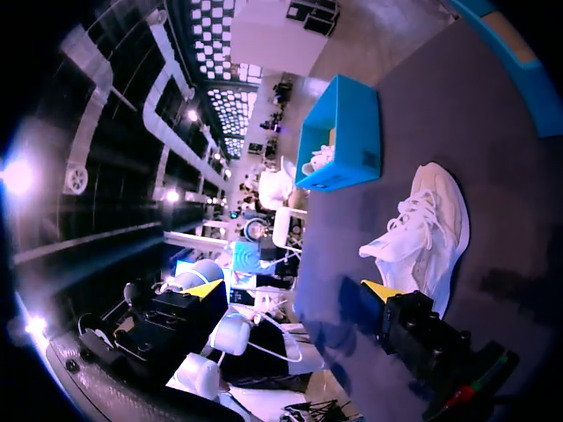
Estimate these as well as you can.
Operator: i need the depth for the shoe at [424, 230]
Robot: 0.19 m
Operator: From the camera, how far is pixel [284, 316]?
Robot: 4.05 m
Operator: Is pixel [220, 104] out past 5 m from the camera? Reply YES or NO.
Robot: YES
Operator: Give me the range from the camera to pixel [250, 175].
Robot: 7.30 m
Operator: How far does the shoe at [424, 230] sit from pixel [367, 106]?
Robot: 0.40 m
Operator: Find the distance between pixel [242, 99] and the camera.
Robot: 6.32 m
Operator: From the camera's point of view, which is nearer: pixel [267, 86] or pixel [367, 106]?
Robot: pixel [367, 106]
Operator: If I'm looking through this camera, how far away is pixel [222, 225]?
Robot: 7.10 m
